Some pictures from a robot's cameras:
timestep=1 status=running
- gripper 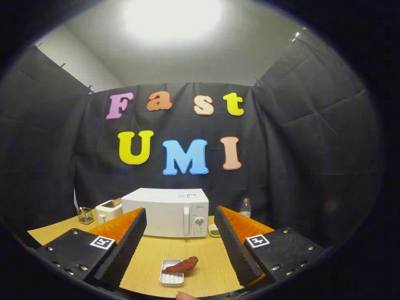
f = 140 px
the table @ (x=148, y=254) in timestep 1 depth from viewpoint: 34.3 cm.
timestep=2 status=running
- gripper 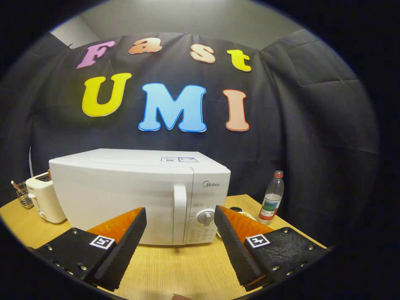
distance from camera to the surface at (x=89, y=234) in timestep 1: 5.1 cm.
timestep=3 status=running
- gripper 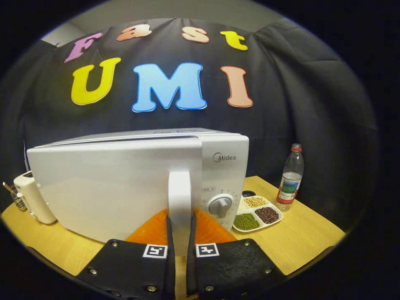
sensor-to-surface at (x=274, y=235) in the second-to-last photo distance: 6.7 cm.
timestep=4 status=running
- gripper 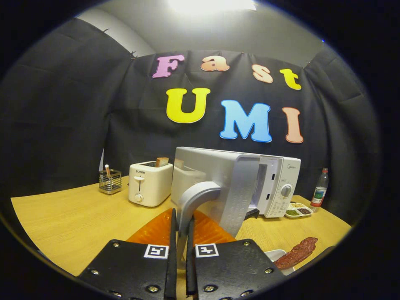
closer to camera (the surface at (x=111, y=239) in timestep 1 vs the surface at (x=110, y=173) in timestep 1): The surface at (x=111, y=239) in timestep 1.
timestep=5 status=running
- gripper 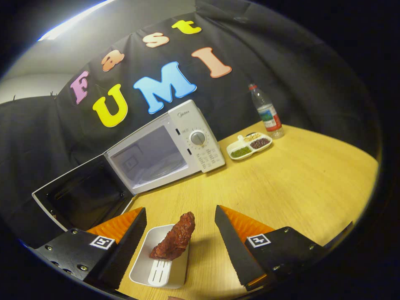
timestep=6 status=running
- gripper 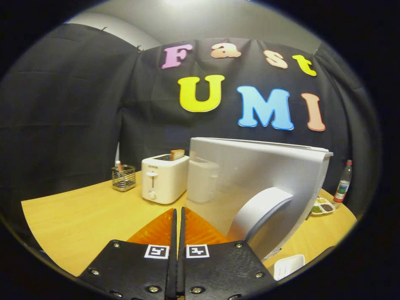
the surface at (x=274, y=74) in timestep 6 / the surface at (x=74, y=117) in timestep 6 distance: 130.5 cm.
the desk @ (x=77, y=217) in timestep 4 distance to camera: 21.0 cm.
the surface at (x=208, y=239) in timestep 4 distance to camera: 7.7 cm.
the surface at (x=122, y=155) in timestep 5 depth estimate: 41.4 cm.
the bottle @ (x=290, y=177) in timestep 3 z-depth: 28.6 cm.
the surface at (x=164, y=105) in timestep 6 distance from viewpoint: 82.6 cm.
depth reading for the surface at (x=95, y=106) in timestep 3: 46.8 cm.
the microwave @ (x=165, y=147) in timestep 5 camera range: 40.8 cm.
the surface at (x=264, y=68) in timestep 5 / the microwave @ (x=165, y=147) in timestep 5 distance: 79.7 cm.
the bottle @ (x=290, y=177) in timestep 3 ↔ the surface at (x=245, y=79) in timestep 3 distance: 64.3 cm.
